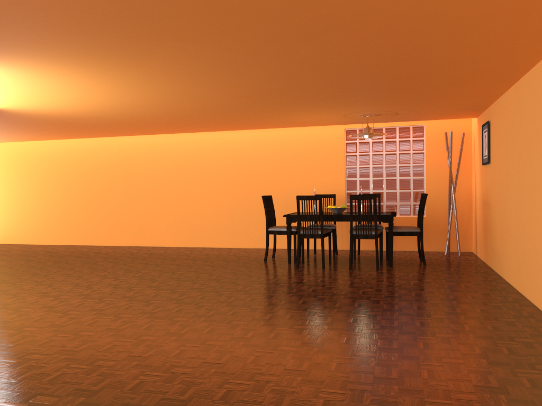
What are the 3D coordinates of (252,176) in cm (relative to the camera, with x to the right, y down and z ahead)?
(-28, -40, 700)

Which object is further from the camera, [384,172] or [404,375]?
[384,172]

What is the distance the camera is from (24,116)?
514 cm

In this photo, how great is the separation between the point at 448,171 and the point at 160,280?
4029 millimetres

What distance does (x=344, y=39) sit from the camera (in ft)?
8.78

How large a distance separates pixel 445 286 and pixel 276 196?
328 centimetres

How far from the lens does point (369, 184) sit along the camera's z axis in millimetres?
6563

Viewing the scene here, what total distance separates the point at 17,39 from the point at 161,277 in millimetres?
2729

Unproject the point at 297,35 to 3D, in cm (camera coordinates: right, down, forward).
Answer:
(15, -93, 260)

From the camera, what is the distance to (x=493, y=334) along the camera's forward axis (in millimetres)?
2729

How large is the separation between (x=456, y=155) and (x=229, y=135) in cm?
323

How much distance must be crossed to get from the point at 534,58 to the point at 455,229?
316 centimetres

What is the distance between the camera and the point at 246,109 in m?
4.93

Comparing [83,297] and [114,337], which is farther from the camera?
[83,297]

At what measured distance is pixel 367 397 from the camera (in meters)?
1.93

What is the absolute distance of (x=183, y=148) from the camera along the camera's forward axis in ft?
23.9

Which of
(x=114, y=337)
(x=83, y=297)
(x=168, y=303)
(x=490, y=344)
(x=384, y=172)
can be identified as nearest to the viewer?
(x=490, y=344)

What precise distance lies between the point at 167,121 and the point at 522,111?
3.81 metres

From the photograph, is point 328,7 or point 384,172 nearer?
point 328,7

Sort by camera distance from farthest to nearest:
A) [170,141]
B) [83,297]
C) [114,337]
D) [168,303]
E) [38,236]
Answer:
[38,236]
[170,141]
[83,297]
[168,303]
[114,337]

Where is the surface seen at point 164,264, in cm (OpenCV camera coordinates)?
(-127, 73, 562)

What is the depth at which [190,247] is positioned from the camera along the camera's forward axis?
23.7ft

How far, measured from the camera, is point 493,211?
4838 mm
